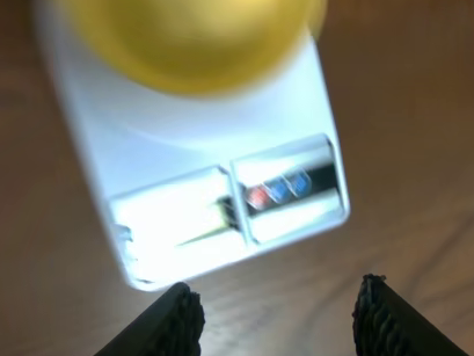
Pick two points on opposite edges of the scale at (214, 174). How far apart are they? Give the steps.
Physical size: about 15.2 cm
Edge pixels: (77, 149), (320, 68)
Size in pixels = sqrt((320 - 77)^2 + (149 - 68)^2) = 256 px
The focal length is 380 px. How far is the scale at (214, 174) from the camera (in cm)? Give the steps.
Distance from the camera = focal length * physical size / size in pixels = 380 * 15.2 / 256 = 22.6 cm
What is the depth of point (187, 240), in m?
0.230
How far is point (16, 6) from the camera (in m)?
0.210
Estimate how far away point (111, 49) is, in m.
0.167
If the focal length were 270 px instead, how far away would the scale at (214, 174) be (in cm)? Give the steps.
Distance from the camera = focal length * physical size / size in pixels = 270 * 15.2 / 256 = 16.0 cm
